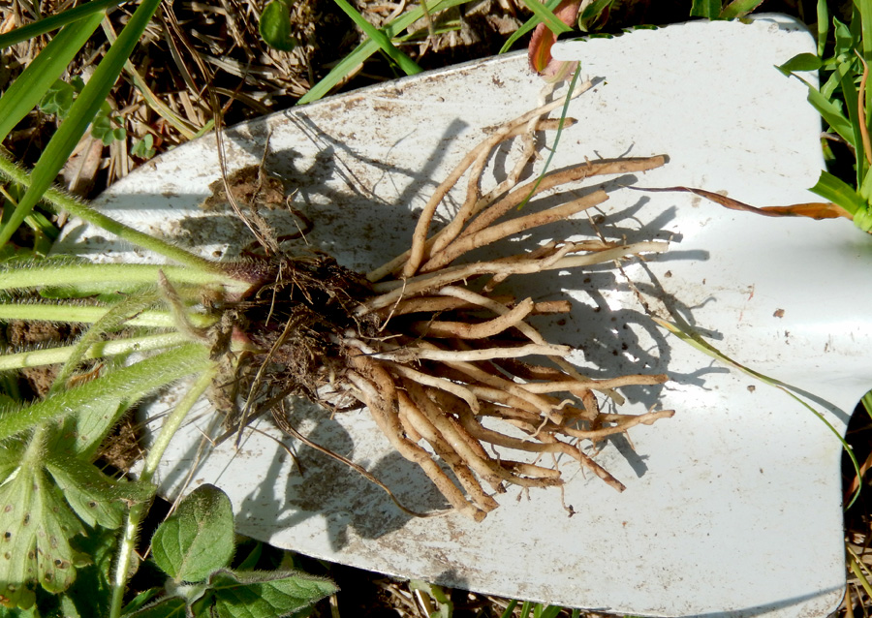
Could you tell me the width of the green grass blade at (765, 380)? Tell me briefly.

0.1 cm wide.

